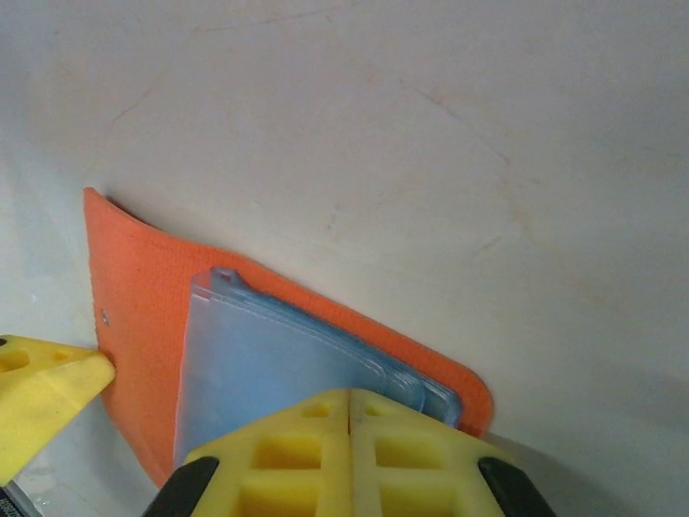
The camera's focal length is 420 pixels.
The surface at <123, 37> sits 13 centimeters from the camera.
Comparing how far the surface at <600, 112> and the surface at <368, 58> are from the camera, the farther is the surface at <368, 58>.
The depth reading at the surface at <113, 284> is 15 centimeters.
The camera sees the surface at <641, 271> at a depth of 6 centimeters.
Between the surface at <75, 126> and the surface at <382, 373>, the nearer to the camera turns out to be the surface at <382, 373>.
